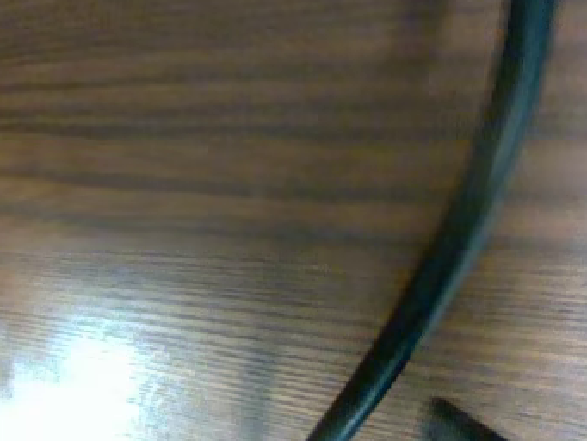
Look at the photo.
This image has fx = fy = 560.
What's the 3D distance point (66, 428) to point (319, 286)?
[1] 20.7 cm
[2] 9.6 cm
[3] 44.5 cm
2
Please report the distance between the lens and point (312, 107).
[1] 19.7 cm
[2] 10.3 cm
2
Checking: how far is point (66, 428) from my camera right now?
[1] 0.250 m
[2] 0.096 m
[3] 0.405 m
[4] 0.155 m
4
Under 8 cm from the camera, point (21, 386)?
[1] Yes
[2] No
2
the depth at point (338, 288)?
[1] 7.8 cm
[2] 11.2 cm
2
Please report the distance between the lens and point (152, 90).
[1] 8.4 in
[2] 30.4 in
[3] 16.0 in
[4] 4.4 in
4
